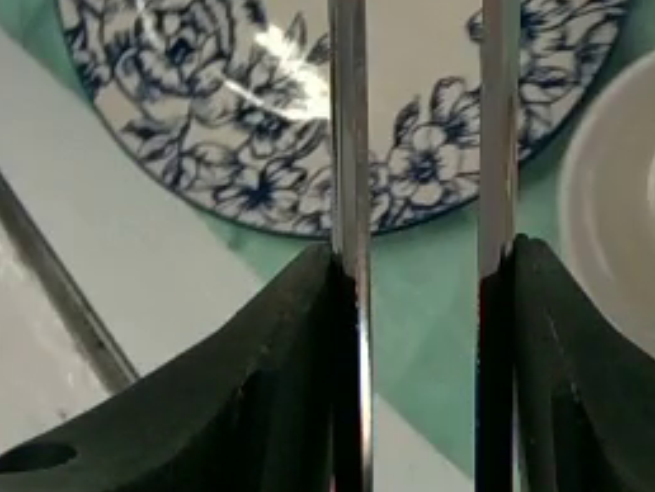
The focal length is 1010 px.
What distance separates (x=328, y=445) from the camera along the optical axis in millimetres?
121

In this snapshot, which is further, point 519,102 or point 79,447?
point 519,102

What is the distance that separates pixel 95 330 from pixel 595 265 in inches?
8.89

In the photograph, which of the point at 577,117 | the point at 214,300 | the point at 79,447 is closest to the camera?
the point at 79,447

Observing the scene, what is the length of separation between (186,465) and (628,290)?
0.198 meters

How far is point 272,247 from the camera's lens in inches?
14.57

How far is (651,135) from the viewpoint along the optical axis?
275 mm

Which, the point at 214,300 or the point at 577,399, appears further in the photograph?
the point at 214,300

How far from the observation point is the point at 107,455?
0.076 meters

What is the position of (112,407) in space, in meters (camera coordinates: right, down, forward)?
(-0.018, 0.014, 0.092)

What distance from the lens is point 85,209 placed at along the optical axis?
1.313 feet

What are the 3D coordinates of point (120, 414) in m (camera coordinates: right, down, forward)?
(-0.017, 0.014, 0.089)

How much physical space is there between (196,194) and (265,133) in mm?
32

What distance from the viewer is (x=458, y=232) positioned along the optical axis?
1.125 ft

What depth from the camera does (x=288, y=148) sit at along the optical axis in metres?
0.356

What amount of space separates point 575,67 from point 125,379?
207 millimetres

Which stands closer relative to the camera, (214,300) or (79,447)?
(79,447)

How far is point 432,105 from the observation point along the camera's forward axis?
33.7cm

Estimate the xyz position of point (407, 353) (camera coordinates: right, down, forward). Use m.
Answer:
(0.029, 0.037, 0.355)

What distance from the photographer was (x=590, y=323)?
105 mm

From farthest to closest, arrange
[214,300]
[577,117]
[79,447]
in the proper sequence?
[214,300]
[577,117]
[79,447]

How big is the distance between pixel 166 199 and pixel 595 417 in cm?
31.8

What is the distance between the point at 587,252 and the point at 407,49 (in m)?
0.130
